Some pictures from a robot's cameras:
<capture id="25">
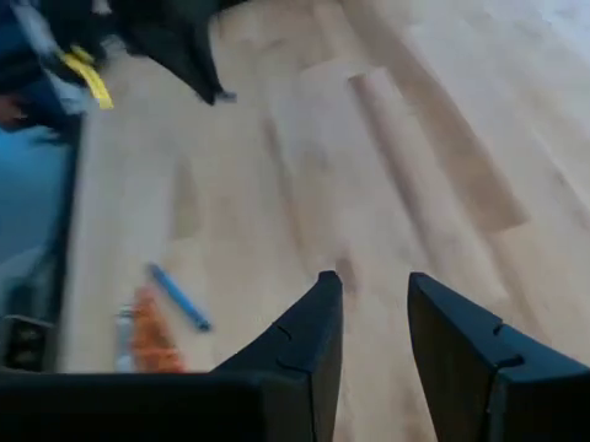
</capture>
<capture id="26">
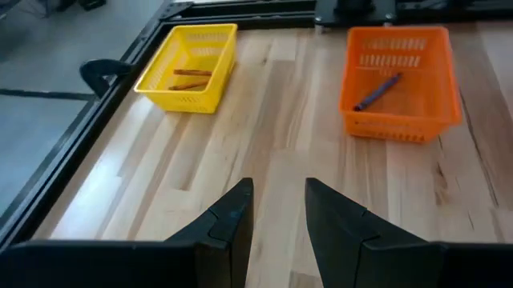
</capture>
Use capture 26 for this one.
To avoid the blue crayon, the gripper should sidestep left.
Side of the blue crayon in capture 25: left.
